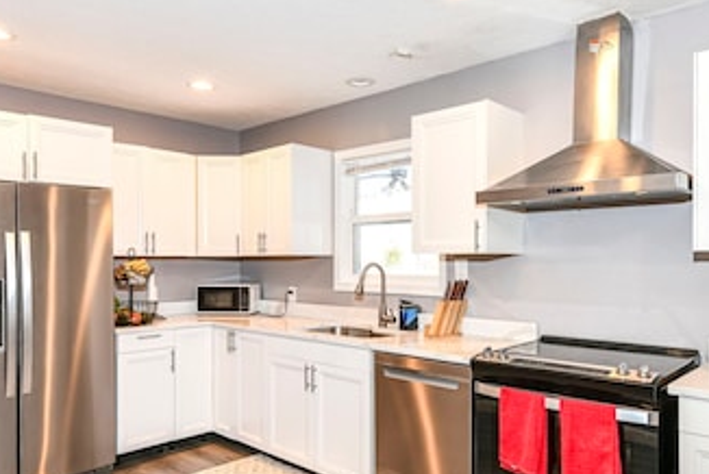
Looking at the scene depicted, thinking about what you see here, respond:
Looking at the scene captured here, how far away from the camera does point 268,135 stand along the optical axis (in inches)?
198

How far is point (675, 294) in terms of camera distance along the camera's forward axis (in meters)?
2.61

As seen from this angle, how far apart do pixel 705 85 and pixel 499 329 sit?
5.34 feet

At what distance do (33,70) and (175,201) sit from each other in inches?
48.2

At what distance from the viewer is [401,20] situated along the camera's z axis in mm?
2888

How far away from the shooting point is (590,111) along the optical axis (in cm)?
283

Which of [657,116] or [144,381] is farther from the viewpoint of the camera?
[144,381]

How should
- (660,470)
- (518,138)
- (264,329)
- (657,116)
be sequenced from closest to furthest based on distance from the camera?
1. (660,470)
2. (657,116)
3. (518,138)
4. (264,329)

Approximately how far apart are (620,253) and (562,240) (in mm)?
323

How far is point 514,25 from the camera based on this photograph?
291 centimetres

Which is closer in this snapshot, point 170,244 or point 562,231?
point 562,231

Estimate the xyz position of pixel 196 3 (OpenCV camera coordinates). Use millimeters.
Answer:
(-691, -1037, 2732)

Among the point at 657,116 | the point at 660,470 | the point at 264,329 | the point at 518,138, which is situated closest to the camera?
the point at 660,470

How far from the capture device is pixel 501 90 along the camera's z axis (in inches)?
134

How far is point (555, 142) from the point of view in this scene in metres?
3.12

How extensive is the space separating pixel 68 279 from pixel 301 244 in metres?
1.48

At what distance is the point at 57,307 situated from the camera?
134 inches

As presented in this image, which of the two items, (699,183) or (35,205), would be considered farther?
(35,205)

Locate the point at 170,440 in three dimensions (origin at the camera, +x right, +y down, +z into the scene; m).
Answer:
(-1.21, 1.36, 4.00)

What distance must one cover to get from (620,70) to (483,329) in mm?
1535

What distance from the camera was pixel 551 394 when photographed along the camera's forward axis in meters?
2.31

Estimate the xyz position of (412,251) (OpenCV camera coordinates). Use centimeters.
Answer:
(36, 9, 355)

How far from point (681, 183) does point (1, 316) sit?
3.33 meters
